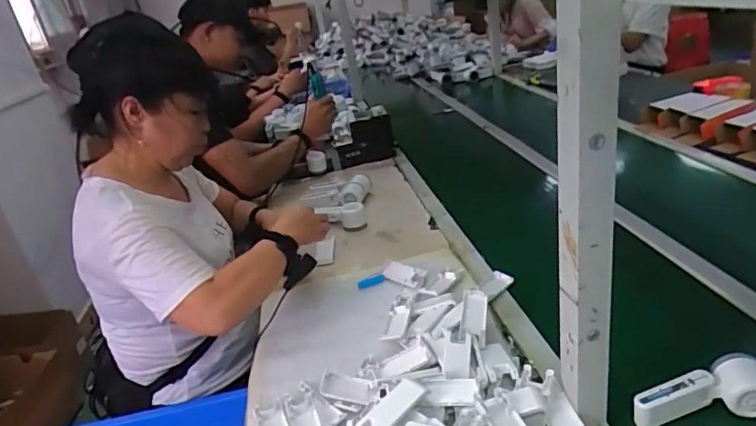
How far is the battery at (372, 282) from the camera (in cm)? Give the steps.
Edge pixels: (357, 285), (384, 276)
Actual span ≈ 5.5 cm
Span in the image = √((384 − 357)² + (285 − 276)²) = 28 px
Focal length ≈ 500 px
Depth = focal length × actual span ÷ span in the image = 500 × 5.5 ÷ 28 = 98.2 cm
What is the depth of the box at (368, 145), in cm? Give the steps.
Edge pixels: (334, 148), (393, 135)
Actual span ≈ 19.1 cm
Span in the image = √((393 − 334)² + (148 − 135)²) = 60 px
Depth = focal length × actual span ÷ span in the image = 500 × 19.1 ÷ 60 = 159.2 cm
